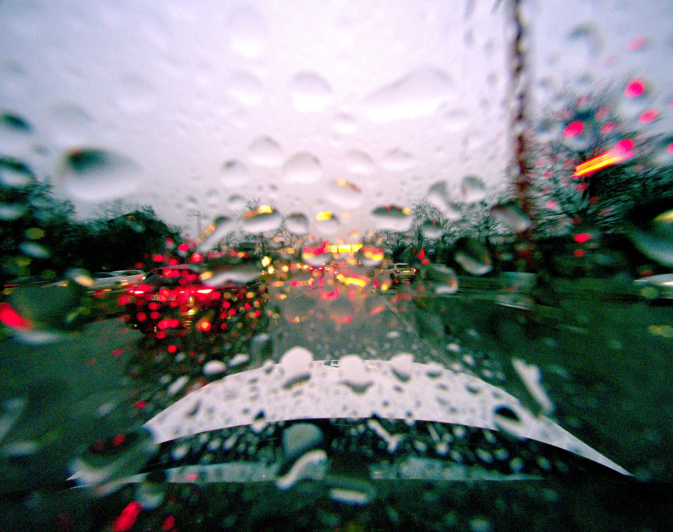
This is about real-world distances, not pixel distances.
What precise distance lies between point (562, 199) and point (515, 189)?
19.5 metres

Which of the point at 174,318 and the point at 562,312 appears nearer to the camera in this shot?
the point at 174,318

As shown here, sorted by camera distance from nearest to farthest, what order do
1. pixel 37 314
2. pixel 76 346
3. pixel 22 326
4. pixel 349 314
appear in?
1. pixel 76 346
2. pixel 22 326
3. pixel 37 314
4. pixel 349 314

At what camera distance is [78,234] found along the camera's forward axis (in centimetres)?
3046

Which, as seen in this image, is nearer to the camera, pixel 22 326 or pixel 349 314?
pixel 22 326

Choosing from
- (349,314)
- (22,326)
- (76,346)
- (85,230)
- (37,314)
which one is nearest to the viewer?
(76,346)

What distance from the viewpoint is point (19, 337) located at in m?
5.66

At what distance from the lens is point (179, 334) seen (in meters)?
4.27

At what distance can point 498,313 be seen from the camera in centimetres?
617

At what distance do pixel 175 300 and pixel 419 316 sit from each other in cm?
613

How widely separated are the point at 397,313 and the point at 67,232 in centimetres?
3848

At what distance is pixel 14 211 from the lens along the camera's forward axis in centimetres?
2986

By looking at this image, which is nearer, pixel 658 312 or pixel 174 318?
pixel 174 318

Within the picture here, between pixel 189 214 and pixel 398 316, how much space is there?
842 inches

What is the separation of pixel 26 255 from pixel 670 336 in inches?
2052

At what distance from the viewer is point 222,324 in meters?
5.47

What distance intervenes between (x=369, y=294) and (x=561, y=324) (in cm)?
6728

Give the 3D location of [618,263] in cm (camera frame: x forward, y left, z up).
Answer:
(1759, -1935, 11)

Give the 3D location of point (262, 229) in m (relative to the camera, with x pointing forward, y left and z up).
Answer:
(34.51, 10.73, 4.71)

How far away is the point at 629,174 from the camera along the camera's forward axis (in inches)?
264

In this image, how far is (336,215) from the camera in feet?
236

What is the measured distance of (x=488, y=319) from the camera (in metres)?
6.44

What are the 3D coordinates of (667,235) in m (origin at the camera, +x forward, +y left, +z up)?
(18.47, -23.92, 2.11)
